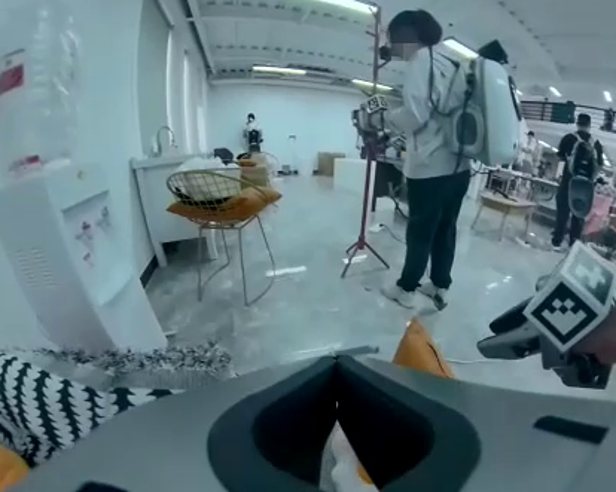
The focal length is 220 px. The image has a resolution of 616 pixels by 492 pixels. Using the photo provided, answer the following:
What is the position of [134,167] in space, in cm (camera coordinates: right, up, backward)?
(-116.9, 52.9, -129.5)

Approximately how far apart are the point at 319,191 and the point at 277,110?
8.895 feet

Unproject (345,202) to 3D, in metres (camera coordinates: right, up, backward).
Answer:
(0.582, 0.678, -3.427)

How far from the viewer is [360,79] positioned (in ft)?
16.709

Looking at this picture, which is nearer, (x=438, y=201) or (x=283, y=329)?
(x=438, y=201)

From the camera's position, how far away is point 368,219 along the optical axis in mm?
2719

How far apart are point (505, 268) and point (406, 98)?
5.949 ft

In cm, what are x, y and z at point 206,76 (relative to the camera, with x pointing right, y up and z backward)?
(-232.0, 372.3, -414.5)

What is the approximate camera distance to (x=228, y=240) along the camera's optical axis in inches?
83.21

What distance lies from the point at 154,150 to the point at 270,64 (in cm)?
447.7

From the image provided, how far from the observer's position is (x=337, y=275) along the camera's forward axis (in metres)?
1.552

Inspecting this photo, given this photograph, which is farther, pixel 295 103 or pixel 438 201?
pixel 295 103

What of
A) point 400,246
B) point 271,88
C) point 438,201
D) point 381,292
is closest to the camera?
point 438,201

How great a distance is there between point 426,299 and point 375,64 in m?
1.488

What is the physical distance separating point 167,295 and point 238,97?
17.449ft

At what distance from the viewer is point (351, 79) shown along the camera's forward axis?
505.0 centimetres

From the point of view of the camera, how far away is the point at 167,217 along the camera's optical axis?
5.013 feet

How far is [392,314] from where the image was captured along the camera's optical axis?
3.834 feet

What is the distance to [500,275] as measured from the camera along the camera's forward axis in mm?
1486

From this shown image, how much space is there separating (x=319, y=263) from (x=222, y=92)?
5.336 metres

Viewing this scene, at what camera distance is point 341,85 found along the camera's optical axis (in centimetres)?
515.3

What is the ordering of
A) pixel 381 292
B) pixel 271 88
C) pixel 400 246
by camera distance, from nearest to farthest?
pixel 381 292, pixel 400 246, pixel 271 88
